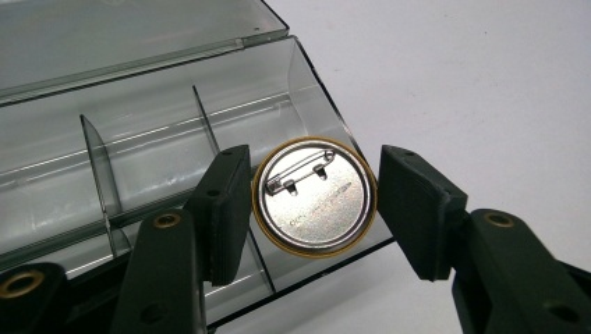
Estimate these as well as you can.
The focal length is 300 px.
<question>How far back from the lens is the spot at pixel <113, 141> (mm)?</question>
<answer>174 millimeters</answer>
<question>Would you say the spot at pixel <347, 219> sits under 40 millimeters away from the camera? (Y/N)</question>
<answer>N</answer>
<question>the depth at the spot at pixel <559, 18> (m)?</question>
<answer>0.289 meters</answer>
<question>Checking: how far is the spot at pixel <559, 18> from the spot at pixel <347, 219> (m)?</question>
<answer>0.346 meters</answer>
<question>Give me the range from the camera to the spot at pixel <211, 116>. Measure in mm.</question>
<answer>189 millimeters</answer>
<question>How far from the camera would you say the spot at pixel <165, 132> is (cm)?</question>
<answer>18.0 centimeters</answer>
